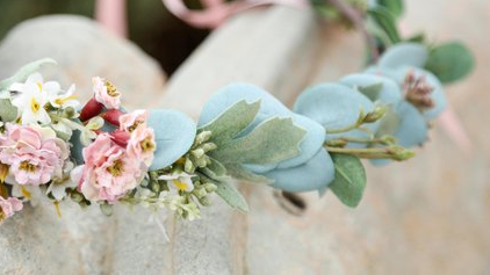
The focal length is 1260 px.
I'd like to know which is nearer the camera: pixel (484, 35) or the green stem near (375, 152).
The green stem near (375, 152).
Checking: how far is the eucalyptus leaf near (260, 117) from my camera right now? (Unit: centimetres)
44.4 cm.
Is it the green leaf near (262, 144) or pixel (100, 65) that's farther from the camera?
Pixel (100, 65).
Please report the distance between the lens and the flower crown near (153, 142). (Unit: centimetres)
42.4 cm.
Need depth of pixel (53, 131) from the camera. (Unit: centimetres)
42.6 cm.
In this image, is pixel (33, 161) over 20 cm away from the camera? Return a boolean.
True
